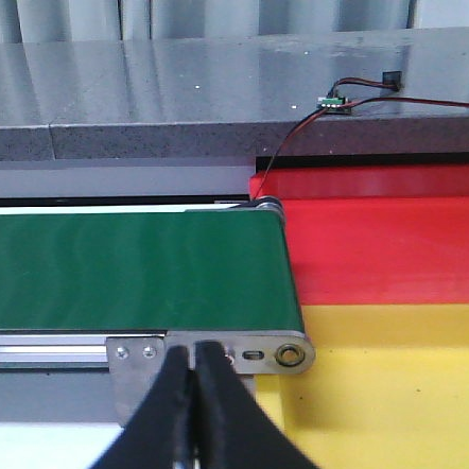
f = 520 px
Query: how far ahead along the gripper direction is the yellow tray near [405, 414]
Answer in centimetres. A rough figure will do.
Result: 16
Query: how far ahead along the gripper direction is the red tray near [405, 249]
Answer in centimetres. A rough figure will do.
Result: 35
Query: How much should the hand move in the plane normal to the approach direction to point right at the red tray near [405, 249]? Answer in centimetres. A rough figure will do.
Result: right 19, then down 10
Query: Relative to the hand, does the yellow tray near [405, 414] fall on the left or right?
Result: right
